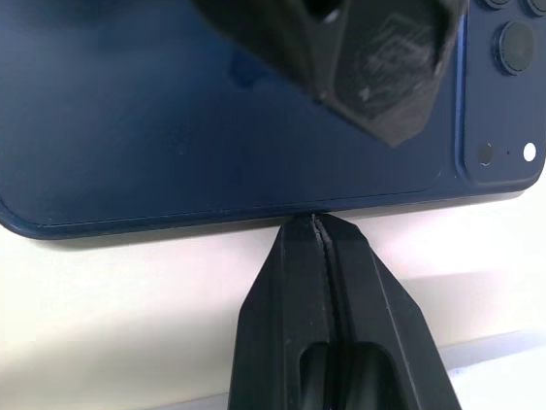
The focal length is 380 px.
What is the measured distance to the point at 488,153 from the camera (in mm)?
115

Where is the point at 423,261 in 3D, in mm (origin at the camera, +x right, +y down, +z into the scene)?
(47, 18, 119)

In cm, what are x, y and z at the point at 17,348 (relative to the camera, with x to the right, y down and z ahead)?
(-5.8, 3.2, 8.7)

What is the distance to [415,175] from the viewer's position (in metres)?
0.103

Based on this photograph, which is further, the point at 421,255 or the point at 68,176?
the point at 421,255

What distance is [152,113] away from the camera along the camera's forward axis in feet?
0.267

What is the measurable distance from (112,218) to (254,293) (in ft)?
0.120

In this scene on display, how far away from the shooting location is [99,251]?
3.63 inches

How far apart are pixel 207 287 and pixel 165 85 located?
0.050 meters

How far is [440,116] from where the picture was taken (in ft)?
0.349

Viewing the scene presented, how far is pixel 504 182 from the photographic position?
122 mm

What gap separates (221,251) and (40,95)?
5.3 centimetres

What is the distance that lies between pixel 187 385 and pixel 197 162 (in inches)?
2.24

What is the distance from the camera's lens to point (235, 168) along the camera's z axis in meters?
0.087

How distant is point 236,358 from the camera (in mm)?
58

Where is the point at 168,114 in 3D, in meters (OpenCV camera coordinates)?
(-0.022, -0.019, 0.082)

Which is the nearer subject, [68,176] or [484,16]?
[68,176]

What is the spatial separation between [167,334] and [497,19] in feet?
0.417

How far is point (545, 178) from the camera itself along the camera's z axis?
0.142m

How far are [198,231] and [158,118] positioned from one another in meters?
0.030

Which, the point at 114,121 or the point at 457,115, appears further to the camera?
the point at 457,115
